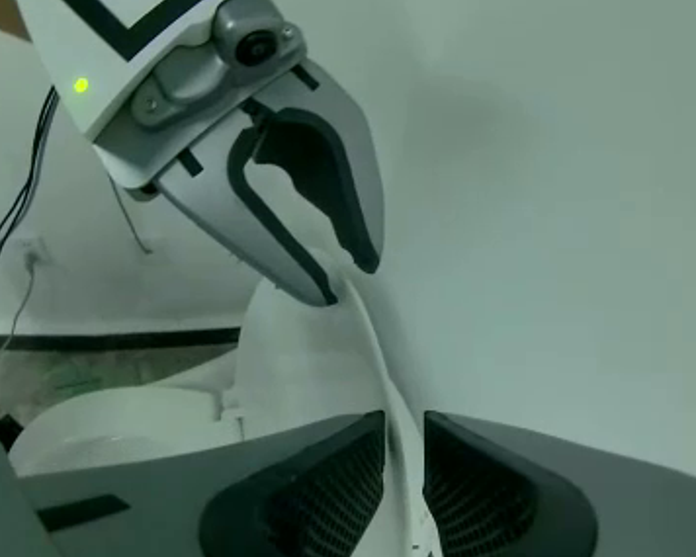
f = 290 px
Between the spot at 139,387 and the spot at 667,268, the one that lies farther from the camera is the spot at 139,387.
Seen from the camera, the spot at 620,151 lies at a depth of 22 cm.
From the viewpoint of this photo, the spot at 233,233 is 13 cm away.
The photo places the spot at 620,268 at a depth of 23 cm.
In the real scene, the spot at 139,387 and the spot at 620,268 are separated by 70 cm, point to point.
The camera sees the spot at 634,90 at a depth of 19 cm.
